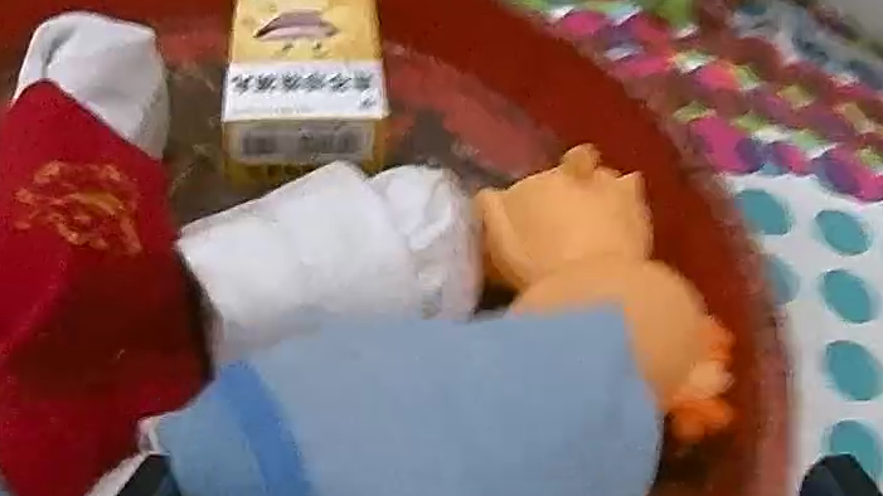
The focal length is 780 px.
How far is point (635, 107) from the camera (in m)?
0.252
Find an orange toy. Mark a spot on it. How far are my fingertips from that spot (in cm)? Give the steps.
Where the fingertips would meet: at (506, 463), depth ≈ 12.9 cm
Orange toy: at (568, 231), depth ≈ 19.9 cm
Ahead = object depth - fingertip depth = 19.9 - 12.9 = 7.0 cm
Right of the fingertips ≈ 1.7 cm
Down from the fingertips ≈ -4.1 cm
Distance = sqrt(ahead^2 + right^2 + down^2) = sqrt(7.0^2 + 1.7^2 + (-4.1)^2) = 8.3 cm
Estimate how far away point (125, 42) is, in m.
0.209
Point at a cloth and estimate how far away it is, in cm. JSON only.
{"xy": [72, 305], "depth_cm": 14.4}
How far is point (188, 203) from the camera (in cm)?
23.6
